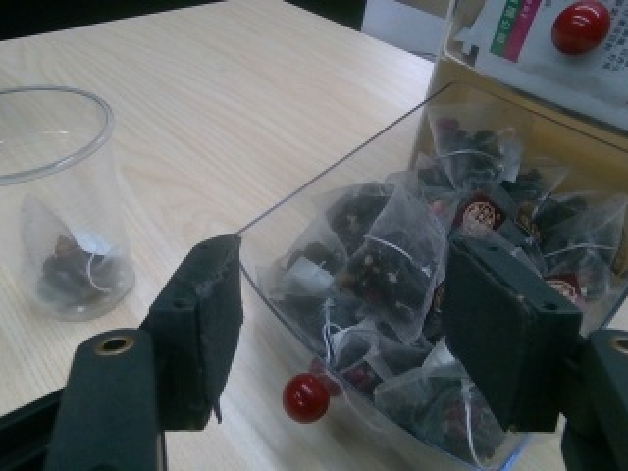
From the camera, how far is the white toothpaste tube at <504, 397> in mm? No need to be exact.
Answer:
No white toothpaste tube in view.
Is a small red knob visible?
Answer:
Yes.
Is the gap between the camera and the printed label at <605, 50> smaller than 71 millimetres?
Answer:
No.
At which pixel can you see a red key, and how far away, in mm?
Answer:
No red key in this image.
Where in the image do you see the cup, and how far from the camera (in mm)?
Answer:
<10, 185>, 139 millimetres
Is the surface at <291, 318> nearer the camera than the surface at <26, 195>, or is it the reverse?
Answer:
surface at <26, 195>
